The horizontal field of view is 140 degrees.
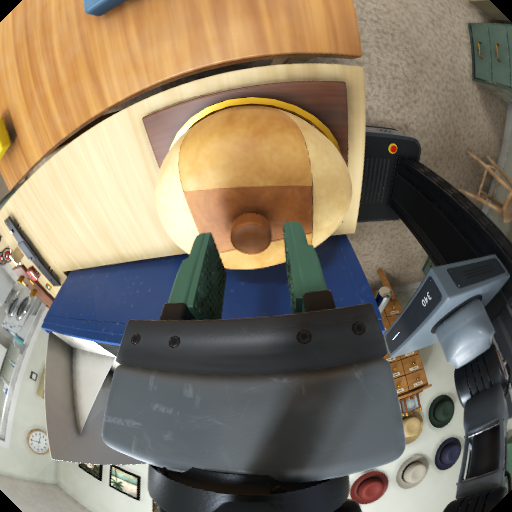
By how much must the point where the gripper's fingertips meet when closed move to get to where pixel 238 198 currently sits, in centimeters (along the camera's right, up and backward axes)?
(-1.0, 3.7, -1.1)

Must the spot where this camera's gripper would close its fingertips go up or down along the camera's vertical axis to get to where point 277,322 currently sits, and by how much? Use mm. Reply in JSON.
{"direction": "down", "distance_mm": 25}

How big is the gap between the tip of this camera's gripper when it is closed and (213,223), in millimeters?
45

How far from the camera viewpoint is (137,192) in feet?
0.873

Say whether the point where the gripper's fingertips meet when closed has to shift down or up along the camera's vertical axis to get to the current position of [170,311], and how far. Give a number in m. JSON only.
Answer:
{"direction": "down", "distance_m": 0.026}

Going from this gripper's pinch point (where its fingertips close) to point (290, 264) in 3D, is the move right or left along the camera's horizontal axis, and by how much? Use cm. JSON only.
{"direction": "right", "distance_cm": 1.8}

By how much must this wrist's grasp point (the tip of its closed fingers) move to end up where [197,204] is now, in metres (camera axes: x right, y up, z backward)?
(-0.040, 0.034, -0.014)

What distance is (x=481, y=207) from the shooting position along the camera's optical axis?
1.048 meters

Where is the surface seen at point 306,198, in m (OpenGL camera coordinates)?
(0.036, 0.041, -0.142)

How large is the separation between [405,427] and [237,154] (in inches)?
68.85

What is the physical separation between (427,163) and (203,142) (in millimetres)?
1455

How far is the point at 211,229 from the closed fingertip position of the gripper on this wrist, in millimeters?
47

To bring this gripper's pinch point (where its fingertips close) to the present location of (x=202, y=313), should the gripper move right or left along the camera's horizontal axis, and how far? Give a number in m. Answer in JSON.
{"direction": "left", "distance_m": 0.022}

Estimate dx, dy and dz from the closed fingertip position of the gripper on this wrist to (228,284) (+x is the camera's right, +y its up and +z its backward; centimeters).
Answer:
(-3.8, -4.5, -17.3)

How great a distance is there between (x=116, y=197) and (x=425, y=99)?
4.715 ft

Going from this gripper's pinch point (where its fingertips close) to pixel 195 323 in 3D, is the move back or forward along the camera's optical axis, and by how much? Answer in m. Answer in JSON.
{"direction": "back", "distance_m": 0.063}

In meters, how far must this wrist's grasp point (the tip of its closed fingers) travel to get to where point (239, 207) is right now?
0.037

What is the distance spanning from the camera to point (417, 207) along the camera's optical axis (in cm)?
64.1

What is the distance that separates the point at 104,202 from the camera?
27.2cm

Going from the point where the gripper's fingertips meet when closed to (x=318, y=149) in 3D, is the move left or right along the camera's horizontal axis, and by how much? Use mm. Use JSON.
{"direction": "right", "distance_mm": 46}
